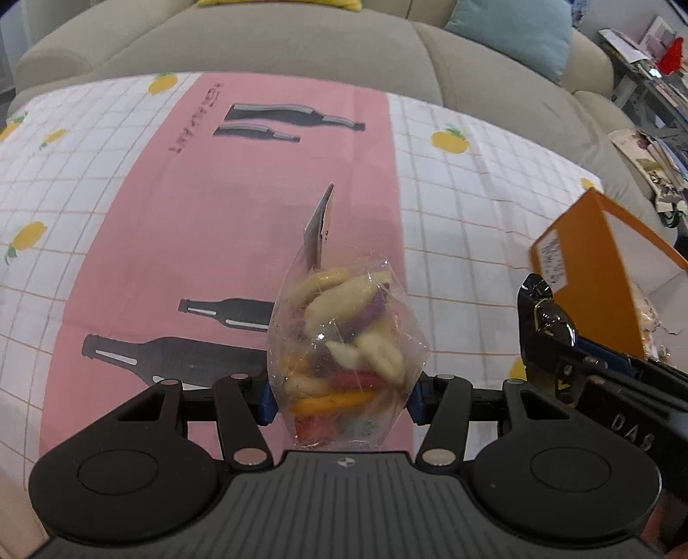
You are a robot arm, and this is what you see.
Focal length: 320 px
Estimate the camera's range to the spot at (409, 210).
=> About 31.1 centimeters from the camera.
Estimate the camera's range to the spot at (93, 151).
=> About 26.4 centimeters from the camera.
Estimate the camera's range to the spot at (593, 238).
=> About 23.4 centimeters from the camera.
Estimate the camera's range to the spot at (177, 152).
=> About 28.6 centimeters from the camera.
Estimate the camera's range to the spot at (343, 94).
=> About 39.6 centimeters from the camera.
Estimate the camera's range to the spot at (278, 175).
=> About 29.6 centimeters from the camera.
